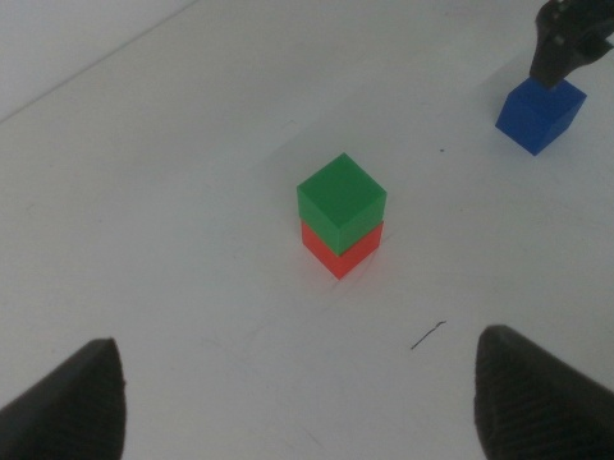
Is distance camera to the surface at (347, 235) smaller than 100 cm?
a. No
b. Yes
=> b
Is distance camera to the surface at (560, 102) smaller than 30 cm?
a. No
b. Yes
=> a
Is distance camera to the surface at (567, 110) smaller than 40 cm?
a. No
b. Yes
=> a
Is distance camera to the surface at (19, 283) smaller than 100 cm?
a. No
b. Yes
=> b
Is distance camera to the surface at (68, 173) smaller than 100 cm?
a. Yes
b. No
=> a
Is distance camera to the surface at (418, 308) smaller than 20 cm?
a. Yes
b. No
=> b
